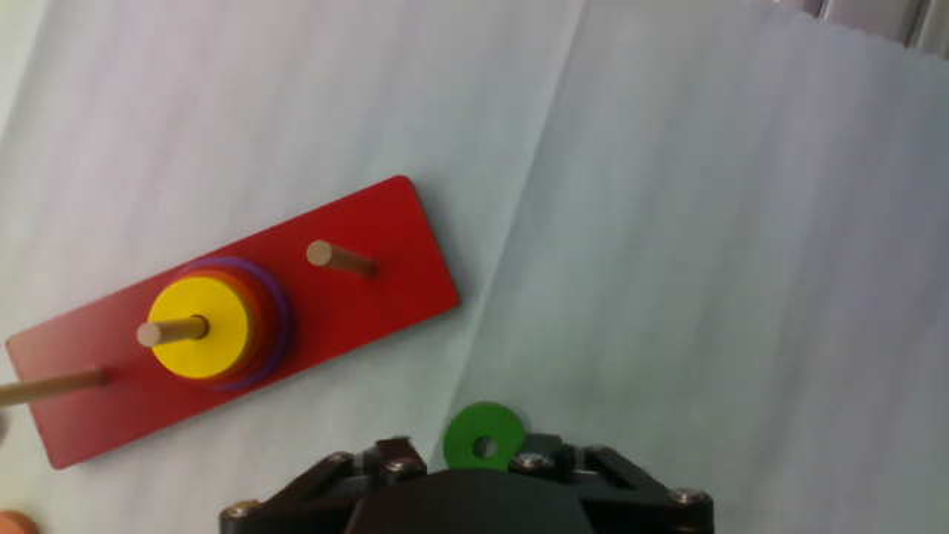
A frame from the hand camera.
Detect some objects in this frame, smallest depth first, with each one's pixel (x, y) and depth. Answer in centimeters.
- yellow ring: [229, 315]; 24.1 cm
- orange ring: [263, 306]; 25.1 cm
- purple ring: [275, 289]; 26.3 cm
- red wooden peg board: [335, 315]; 26.9 cm

